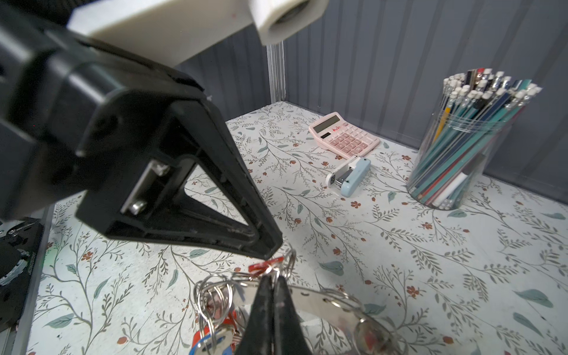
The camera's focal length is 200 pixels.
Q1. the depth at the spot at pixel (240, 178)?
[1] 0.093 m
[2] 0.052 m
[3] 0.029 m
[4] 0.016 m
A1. [1]

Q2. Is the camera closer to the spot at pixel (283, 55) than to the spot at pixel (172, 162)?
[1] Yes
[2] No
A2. [2]

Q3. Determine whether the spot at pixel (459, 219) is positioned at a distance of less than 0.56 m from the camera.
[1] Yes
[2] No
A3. [1]

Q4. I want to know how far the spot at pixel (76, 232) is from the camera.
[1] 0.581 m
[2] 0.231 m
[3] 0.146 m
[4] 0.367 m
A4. [4]

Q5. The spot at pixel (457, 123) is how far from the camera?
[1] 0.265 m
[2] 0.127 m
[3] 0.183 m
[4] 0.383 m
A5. [1]

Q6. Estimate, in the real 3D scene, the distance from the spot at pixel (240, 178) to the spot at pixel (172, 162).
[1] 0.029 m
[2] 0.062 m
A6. [1]

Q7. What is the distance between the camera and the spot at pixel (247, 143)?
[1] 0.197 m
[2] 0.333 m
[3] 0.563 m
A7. [3]

